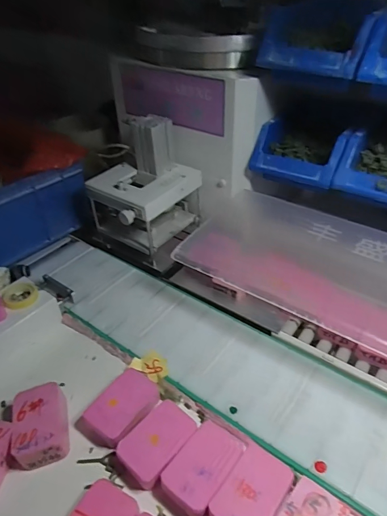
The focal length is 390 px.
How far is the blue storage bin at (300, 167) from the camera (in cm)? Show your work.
Endpoints: (256, 141), (339, 160)
Actual size ~ 12.1 cm
Size in the image = sqrt((339 - 256)**2 + (160 - 141)**2) = 85 px
Distance = focal length * actual size / size in the image = 390 * 12.1 / 85 = 55.5 cm
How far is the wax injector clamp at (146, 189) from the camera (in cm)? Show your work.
Endpoints: (172, 124), (101, 237)
Actual size ~ 20.4 cm
Size in the image = sqrt((172 - 101)**2 + (237 - 124)**2) = 133 px
Distance = focal length * actual size / size in the image = 390 * 20.4 / 133 = 59.8 cm
